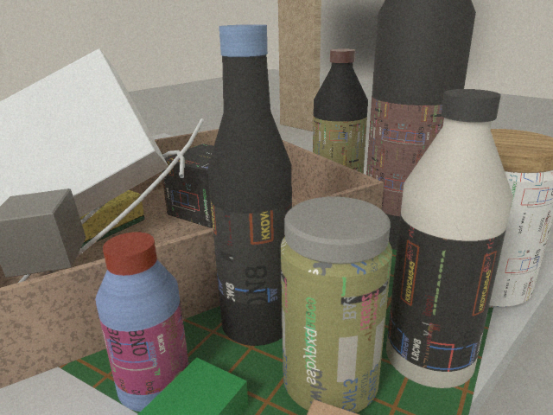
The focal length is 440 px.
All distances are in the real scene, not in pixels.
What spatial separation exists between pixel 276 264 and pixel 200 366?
0.086m

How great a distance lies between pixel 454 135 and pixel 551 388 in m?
1.094

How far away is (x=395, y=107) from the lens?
16.43 inches

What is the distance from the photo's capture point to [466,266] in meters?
0.262

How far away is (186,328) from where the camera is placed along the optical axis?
0.364 m

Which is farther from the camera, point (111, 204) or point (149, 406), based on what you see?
point (111, 204)

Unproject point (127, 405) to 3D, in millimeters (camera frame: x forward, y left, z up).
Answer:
(293, 99, -132)

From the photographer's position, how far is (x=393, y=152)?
43.4cm

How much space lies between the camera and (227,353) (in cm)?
33.8

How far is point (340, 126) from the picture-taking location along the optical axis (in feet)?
1.722

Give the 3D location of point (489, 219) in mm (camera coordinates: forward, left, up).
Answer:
(250, -121, -7)

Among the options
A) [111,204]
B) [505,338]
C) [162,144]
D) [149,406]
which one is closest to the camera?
[149,406]

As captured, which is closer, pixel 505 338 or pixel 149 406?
pixel 149 406

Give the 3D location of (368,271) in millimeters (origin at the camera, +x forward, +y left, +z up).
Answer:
(236, -50, -34)

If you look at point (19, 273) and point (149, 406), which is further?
point (19, 273)

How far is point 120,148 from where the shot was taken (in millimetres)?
415

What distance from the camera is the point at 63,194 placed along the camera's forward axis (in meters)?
0.380

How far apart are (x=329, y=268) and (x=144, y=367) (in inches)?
5.36

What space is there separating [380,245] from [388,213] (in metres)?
0.233

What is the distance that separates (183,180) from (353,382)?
1.069ft

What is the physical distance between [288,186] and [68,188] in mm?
211

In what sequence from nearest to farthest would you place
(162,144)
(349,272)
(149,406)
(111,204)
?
(349,272) < (149,406) < (111,204) < (162,144)

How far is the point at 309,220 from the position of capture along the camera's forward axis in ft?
0.819
